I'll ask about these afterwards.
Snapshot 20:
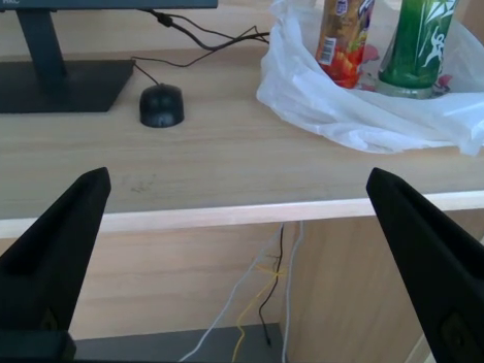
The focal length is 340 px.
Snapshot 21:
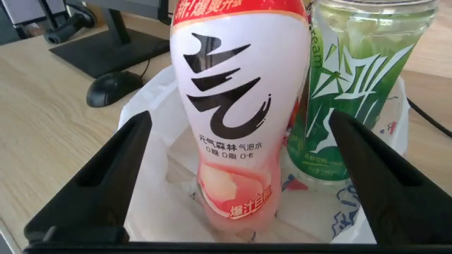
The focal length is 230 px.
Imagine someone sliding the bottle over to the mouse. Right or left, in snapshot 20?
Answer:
Left
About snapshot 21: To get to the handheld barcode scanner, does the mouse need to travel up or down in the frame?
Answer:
Down
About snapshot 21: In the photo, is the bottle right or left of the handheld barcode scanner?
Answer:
Right
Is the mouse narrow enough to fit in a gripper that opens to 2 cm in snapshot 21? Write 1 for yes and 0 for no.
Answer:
0
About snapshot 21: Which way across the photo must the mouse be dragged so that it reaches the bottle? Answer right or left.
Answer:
Right
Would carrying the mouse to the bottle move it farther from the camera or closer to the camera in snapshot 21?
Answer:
Closer
